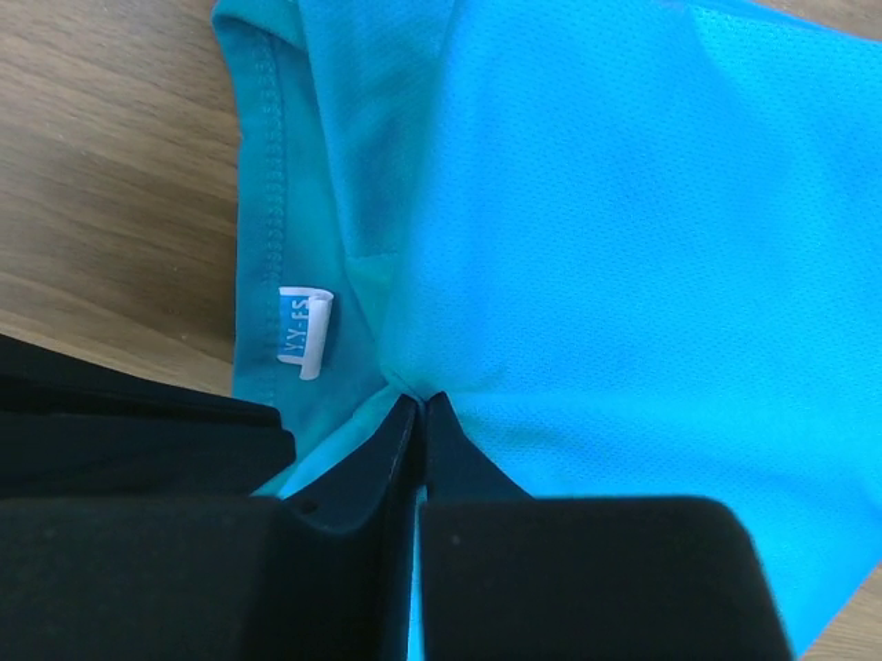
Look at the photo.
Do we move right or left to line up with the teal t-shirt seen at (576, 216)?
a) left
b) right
b
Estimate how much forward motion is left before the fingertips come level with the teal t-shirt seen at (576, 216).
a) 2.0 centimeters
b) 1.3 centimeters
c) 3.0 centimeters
c
